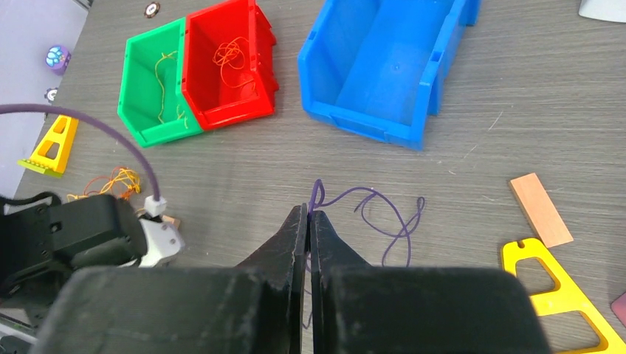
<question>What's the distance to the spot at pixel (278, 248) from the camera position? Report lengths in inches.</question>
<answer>3.7 inches</answer>
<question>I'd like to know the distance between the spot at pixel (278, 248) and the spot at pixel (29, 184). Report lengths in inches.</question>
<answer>31.0 inches</answer>
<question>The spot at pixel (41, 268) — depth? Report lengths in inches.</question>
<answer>9.1 inches</answer>
